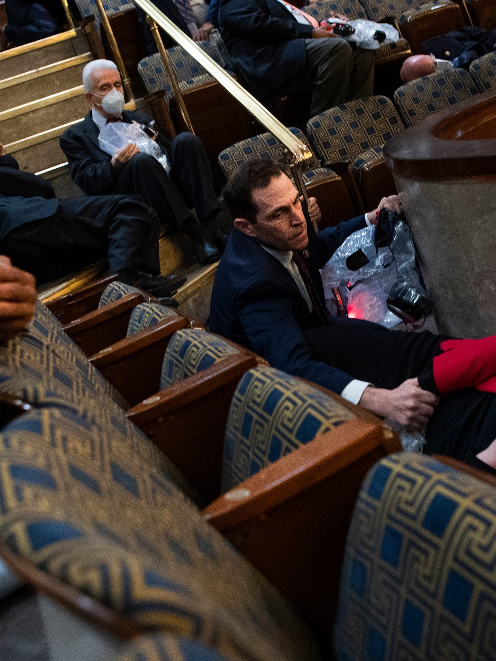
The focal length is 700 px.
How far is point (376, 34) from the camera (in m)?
3.939
